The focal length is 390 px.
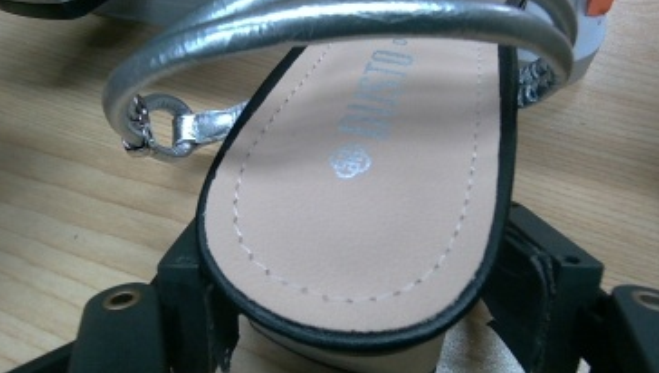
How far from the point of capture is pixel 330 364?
99 millimetres

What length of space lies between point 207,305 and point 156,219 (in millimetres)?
72

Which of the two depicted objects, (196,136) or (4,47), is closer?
(196,136)

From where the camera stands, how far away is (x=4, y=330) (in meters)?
0.111

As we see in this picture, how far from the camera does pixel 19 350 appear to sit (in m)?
0.107

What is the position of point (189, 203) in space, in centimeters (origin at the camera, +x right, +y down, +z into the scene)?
(-4.6, 0.6, 12.9)

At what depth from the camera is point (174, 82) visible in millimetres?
161

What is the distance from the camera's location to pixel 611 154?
0.415ft

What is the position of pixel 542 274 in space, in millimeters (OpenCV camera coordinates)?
(35, 15, 65)

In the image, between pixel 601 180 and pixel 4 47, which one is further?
pixel 4 47

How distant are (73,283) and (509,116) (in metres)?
0.126

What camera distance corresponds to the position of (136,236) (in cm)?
12.4

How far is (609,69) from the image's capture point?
146 millimetres

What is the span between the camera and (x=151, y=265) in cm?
11.8

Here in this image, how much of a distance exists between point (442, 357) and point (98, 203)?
0.118m

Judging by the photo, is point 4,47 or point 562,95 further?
point 4,47

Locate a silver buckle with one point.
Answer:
[154, 125]
